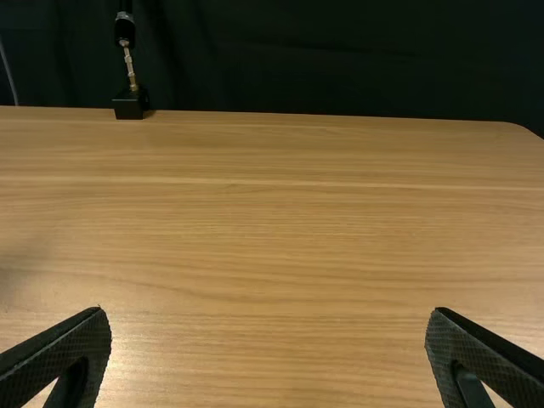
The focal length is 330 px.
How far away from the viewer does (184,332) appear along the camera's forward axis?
24.8 centimetres

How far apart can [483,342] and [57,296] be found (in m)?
0.30

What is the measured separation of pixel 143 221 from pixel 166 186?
67 mm

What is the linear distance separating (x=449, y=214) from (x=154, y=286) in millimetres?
324

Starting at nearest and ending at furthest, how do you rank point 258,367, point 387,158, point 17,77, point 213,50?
point 258,367 < point 387,158 < point 213,50 < point 17,77

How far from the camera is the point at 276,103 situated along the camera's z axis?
2.276 feet

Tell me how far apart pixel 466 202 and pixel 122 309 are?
388mm

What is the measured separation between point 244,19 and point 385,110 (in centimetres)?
33.2

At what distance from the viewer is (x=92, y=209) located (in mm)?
362

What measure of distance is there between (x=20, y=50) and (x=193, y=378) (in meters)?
0.77

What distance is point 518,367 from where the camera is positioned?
0.198ft

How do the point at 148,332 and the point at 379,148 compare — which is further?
the point at 379,148

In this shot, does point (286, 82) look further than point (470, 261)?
Yes

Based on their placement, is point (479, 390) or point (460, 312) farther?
point (460, 312)

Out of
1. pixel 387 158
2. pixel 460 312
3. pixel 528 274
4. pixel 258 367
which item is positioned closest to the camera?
pixel 258 367

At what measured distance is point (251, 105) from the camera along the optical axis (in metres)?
0.70

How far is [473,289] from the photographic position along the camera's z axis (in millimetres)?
289

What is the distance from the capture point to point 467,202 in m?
0.39

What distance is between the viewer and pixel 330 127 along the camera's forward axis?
1.839 feet

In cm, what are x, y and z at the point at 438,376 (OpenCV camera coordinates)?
(4.6, 4.6, 8.8)

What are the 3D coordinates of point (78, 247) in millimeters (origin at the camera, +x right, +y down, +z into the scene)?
(-181, 41, 315)

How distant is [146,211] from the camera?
364 mm

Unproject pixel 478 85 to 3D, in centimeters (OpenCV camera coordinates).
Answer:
(41.5, -23.6, 64.1)
